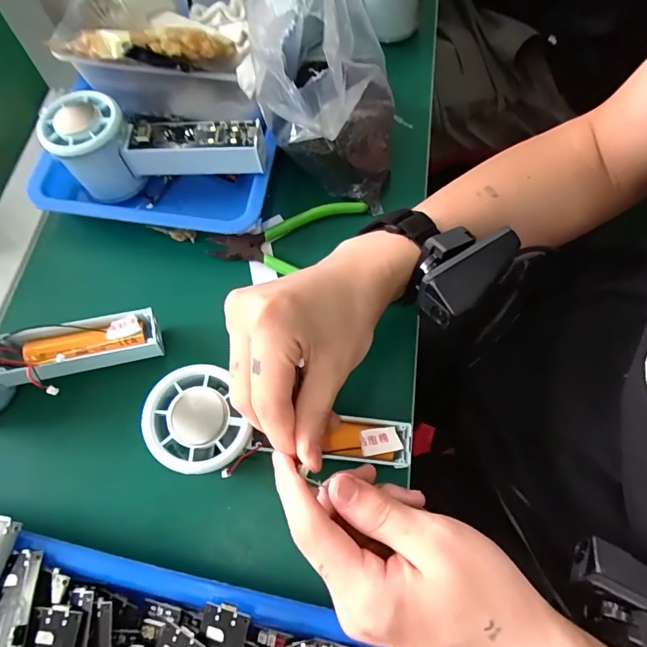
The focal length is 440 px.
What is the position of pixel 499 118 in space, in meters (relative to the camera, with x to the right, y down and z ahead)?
(0.256, -0.298, 0.646)

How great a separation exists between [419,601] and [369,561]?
0.083ft

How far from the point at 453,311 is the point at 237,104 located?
24.4 cm

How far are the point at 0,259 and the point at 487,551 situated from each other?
1.233 feet

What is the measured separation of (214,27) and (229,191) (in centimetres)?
13.5

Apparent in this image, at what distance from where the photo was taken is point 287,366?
0.696ft

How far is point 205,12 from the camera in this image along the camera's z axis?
1.194 feet

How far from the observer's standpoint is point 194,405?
0.789 feet

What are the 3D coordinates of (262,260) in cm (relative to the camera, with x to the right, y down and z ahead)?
(-4.7, -4.8, 33.9)

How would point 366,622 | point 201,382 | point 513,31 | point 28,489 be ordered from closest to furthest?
point 366,622
point 201,382
point 28,489
point 513,31

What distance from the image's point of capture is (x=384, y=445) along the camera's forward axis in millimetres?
265

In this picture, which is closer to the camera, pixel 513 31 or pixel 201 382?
pixel 201 382

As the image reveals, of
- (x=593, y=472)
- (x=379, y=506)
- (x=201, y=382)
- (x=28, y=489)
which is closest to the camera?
(x=379, y=506)

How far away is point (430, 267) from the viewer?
253 mm

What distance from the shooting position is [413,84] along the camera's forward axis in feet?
1.417

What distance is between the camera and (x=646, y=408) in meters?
0.245

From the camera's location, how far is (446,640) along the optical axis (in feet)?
0.620

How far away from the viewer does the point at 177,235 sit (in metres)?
0.342

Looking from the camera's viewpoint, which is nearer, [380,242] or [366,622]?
[366,622]

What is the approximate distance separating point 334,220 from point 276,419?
19.5cm

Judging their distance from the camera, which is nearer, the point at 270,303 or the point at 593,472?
the point at 270,303

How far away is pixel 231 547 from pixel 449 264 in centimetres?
21.3

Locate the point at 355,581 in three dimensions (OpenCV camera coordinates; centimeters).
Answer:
(1.4, 11.2, 19.2)
